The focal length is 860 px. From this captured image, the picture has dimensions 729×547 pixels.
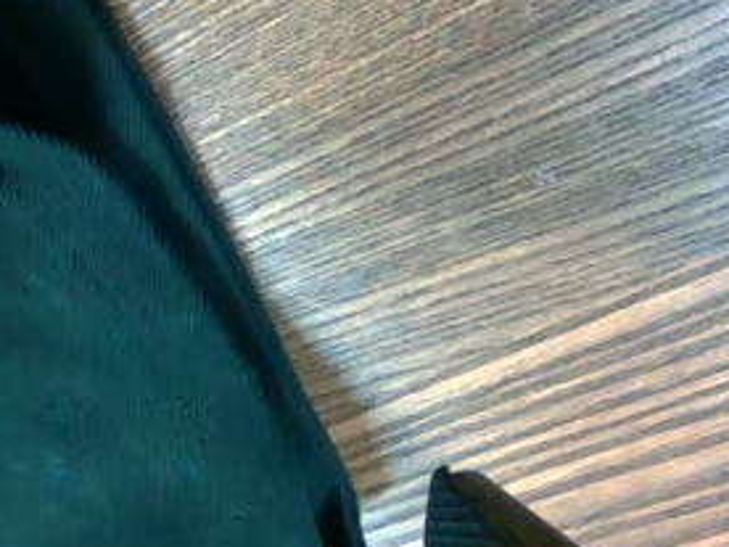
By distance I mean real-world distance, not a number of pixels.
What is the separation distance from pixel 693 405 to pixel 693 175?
4.2cm

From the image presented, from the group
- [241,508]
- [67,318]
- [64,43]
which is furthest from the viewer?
[241,508]

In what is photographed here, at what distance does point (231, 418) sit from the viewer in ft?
0.507

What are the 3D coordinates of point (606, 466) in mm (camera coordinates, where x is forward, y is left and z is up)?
(163, -41, -33)

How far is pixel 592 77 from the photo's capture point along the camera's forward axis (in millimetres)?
128

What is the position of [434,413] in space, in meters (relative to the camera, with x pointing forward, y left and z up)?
(0.158, -0.011, -0.024)

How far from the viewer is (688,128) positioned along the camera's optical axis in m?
0.132

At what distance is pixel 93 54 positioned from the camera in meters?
0.122

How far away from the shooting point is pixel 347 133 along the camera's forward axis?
13.1cm

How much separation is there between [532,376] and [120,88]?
8.4 cm

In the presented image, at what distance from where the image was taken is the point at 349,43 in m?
0.124

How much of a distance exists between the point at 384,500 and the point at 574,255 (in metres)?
0.060

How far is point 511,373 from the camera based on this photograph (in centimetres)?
15.4

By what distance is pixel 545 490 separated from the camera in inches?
6.55

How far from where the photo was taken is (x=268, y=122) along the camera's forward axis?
0.130 metres

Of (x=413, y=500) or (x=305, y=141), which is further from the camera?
(x=413, y=500)

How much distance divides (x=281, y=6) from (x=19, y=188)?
51 mm

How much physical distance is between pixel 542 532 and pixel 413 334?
0.069 metres

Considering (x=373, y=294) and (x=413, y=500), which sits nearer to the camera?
(x=373, y=294)

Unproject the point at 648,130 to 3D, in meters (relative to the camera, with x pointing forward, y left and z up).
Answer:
(0.132, -0.040, 0.021)

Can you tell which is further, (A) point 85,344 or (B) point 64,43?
(A) point 85,344

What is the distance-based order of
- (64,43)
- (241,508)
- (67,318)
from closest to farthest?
(64,43), (67,318), (241,508)
